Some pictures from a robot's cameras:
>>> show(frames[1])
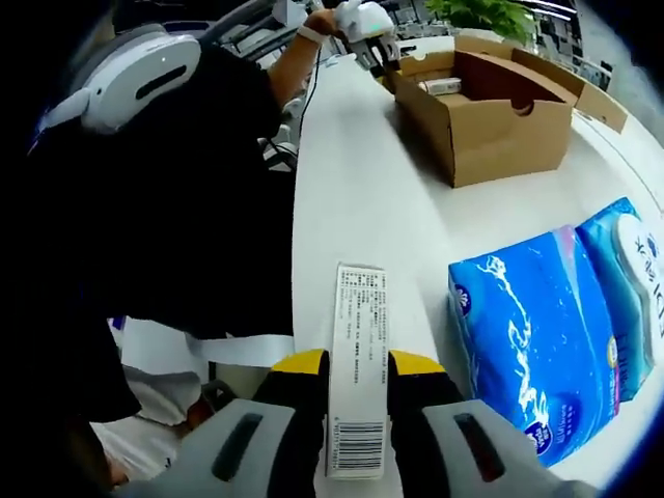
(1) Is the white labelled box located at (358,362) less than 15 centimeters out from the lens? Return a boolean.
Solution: true
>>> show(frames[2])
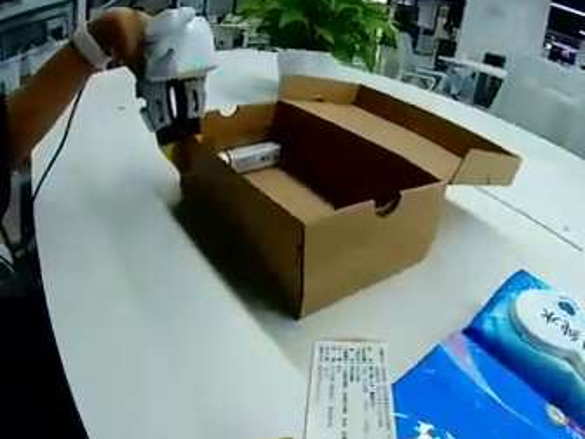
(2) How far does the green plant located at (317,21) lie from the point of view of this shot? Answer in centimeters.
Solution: About 75.2 centimeters.
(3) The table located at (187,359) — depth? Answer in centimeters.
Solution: Its depth is about 25.0 centimeters.
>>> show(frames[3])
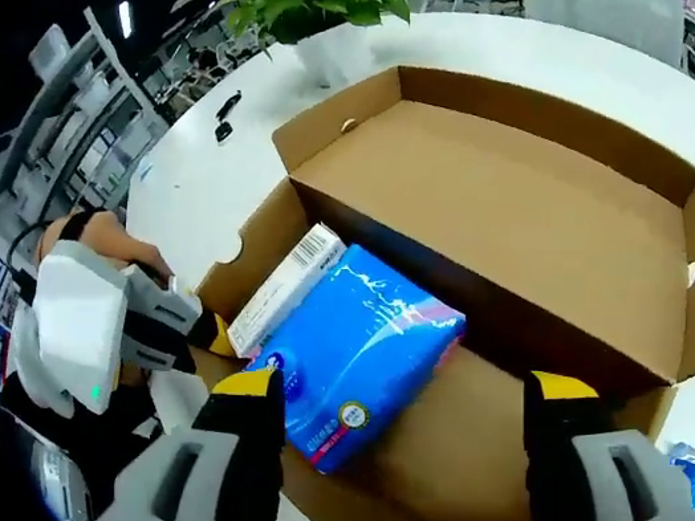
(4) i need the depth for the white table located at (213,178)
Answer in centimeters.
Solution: 49.4 centimeters, roughly.
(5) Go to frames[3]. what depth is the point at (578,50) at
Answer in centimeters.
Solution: Roughly 30.0 centimeters.
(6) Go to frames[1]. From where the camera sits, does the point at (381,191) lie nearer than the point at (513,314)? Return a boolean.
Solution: false
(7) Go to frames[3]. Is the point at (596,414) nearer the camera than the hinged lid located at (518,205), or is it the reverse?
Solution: Looks like the point at (596,414).
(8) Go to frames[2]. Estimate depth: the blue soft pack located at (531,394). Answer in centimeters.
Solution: About 15.9 centimeters.
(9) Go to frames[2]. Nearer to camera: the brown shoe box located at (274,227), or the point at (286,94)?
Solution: It's the brown shoe box located at (274,227).
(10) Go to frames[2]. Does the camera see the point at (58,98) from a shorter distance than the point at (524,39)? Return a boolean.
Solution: true
